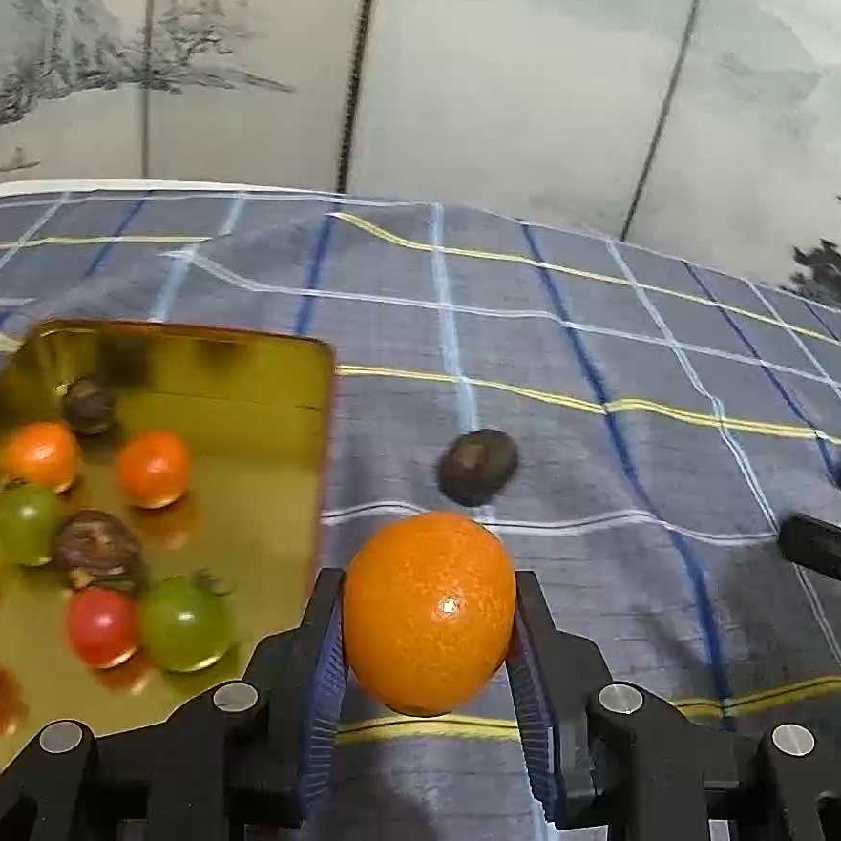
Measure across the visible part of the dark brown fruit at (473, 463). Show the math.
Real span ≈ 3.7 cm
Opposite edges: (448, 445), (506, 487)
Span in pixels = sqrt((506 - 448)^2 + (487 - 445)^2) = 72 px
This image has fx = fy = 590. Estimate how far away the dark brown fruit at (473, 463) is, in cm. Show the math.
Depth = focal length * real span / span in pixels = 590 * 3.7 / 72 = 30.3 cm
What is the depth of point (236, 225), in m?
0.504
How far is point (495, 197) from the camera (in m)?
0.918
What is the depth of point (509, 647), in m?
0.102
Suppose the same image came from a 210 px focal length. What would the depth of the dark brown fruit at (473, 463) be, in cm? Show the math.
Depth = focal length * real span / span in pixels = 210 * 3.7 / 72 = 10.8 cm
